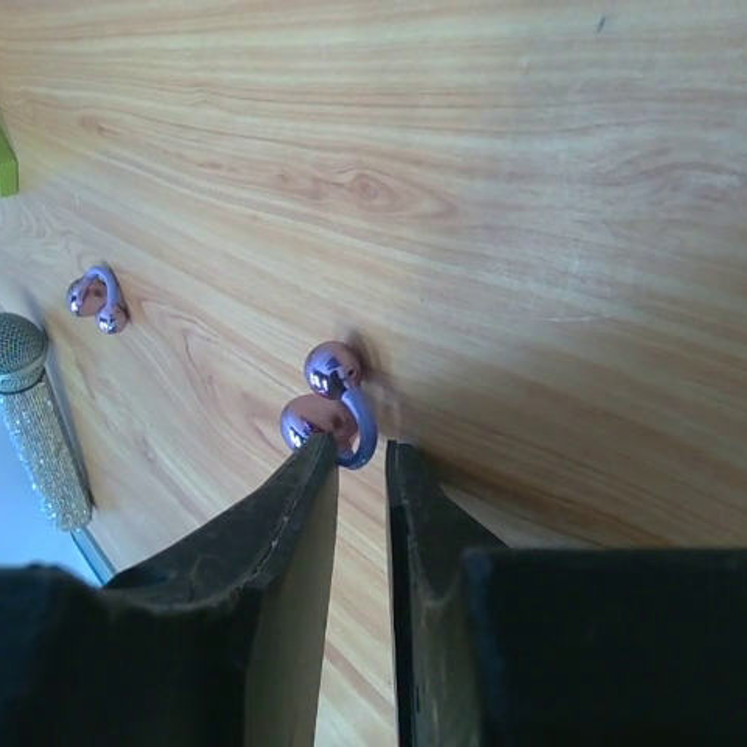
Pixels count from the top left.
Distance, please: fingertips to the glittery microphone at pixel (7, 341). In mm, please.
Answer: Roughly 376mm
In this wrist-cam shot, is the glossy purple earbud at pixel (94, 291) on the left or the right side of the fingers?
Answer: Left
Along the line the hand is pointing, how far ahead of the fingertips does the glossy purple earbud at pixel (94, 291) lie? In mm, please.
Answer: Roughly 123mm
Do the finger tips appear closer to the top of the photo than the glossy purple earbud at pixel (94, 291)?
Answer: No
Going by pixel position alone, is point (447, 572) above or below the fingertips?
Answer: Below
